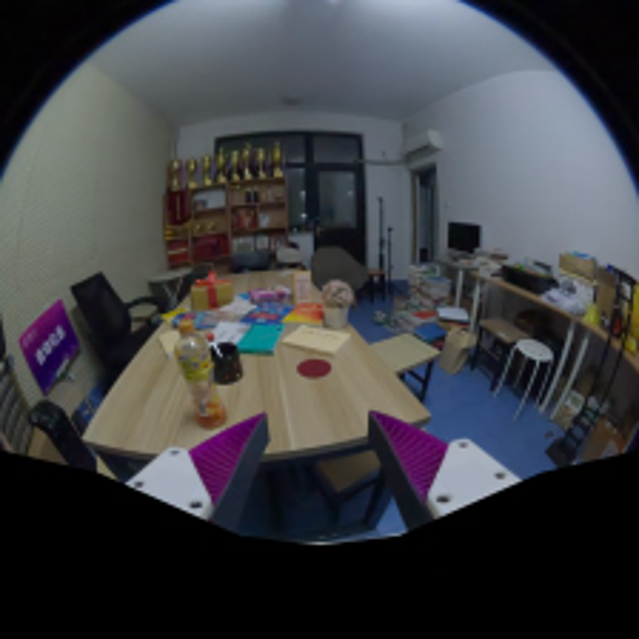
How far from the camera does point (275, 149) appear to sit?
3.151 metres

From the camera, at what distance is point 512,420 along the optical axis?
128.1cm

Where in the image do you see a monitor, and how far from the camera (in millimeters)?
(463, 241), 2584 millimeters

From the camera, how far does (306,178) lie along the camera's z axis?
348.2cm

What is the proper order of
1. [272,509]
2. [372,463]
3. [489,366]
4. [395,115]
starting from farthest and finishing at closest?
[395,115] → [489,366] → [272,509] → [372,463]

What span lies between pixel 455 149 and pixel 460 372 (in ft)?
8.921

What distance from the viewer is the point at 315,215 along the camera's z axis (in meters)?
3.720

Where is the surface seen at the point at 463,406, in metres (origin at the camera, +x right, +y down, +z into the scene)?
(1.065, 0.653, 1.547)

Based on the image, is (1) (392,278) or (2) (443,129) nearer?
(2) (443,129)

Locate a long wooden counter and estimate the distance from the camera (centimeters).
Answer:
(272, 386), 59.1 centimeters

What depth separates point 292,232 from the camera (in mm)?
3713

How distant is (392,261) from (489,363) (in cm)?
272.0

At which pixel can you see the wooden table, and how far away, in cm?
(286, 400), 54.0 cm

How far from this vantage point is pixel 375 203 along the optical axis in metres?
3.842

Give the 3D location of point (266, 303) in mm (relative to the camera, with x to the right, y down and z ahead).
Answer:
(-249, -69, 1150)

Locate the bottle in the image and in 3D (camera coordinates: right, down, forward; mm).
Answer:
(195, 363), at (-217, 79, 393)

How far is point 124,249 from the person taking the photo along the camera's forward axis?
79.85 inches

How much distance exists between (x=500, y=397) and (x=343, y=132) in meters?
4.269

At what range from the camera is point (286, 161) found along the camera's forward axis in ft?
10.881

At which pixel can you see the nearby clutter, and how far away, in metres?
(272, 315), 1.006 metres

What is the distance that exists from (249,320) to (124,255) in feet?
7.502

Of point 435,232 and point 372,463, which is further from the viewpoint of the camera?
point 435,232
